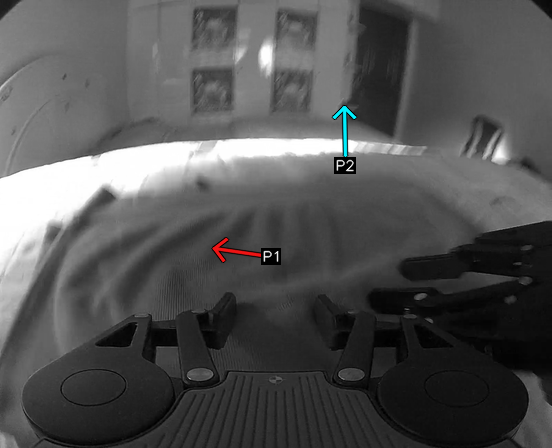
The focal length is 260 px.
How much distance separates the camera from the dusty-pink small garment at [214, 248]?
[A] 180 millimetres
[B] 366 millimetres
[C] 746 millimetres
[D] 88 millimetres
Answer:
[A] 180 millimetres
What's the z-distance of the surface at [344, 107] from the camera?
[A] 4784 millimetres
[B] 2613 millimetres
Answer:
[B] 2613 millimetres
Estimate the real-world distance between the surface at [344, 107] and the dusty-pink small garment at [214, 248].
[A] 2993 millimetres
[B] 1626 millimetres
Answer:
[A] 2993 millimetres
